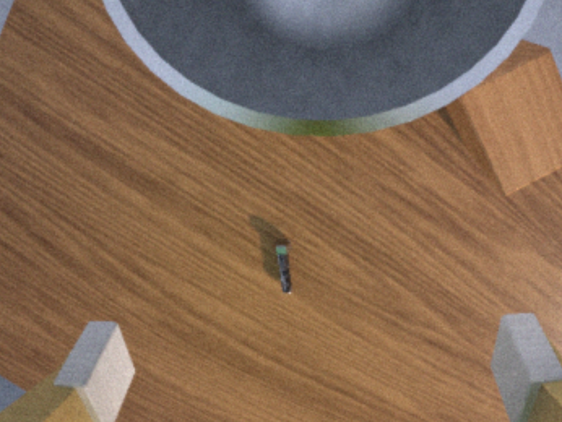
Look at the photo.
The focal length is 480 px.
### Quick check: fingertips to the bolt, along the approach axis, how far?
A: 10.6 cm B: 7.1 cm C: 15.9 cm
A

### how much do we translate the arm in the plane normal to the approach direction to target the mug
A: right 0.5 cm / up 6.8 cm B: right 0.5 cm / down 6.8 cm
A

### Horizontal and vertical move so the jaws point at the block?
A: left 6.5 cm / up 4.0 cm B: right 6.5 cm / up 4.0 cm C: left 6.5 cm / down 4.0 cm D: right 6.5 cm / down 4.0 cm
B

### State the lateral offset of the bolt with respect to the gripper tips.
left 1.7 cm

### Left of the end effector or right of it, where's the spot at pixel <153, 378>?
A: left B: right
A

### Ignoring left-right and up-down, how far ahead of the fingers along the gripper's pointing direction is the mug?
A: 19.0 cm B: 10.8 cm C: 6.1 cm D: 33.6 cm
B

